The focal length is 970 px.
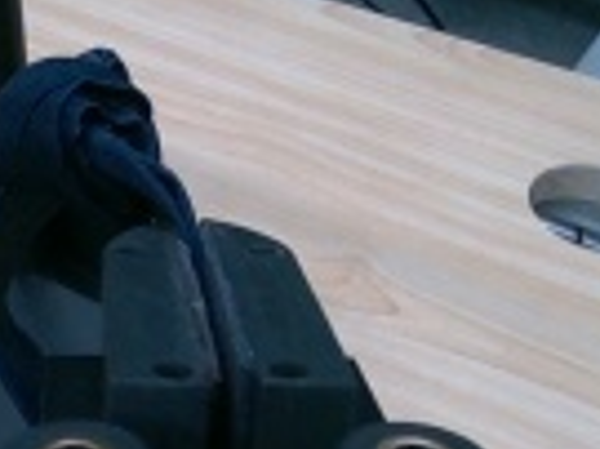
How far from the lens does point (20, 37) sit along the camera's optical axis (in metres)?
0.261

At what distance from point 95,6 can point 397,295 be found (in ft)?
0.716

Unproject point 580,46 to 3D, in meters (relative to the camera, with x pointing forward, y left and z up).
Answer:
(1.693, -0.439, 0.285)

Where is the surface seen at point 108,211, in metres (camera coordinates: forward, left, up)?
(0.128, 0.026, 0.002)

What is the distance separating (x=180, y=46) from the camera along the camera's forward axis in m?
0.441

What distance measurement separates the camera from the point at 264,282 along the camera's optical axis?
0.098 m

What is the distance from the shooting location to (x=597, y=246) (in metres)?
0.374

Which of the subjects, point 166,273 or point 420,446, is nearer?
point 420,446

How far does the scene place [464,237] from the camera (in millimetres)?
365

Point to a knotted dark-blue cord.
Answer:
[68,126]

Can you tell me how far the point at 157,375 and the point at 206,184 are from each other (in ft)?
0.968

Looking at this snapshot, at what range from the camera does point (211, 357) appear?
85 millimetres

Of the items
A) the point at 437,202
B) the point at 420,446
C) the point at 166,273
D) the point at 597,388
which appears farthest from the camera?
the point at 437,202

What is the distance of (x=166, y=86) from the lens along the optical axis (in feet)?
1.369

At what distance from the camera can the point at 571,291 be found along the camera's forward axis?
35.1 cm

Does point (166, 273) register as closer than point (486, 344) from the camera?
Yes

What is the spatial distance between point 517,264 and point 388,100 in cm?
10.2

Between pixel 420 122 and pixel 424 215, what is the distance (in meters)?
0.057
